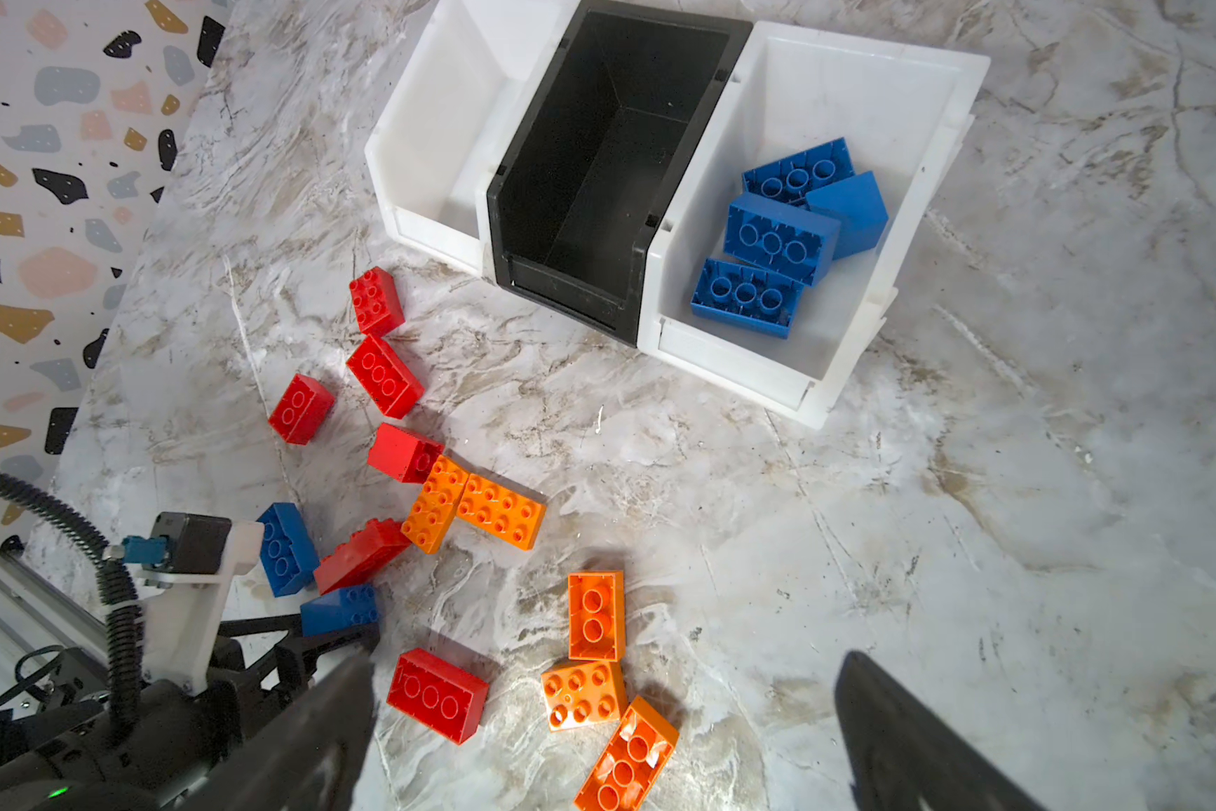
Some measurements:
Input: Which half of the photo would a careless crop have to discard to lose the blue brick seen at (x=290, y=560), left or right?
Output: left
Input: For a vector drawn from the blue lego seen at (x=744, y=297) to the blue brick seen at (x=290, y=560) in image coordinates, does its horizontal component point left or right?
Output: left
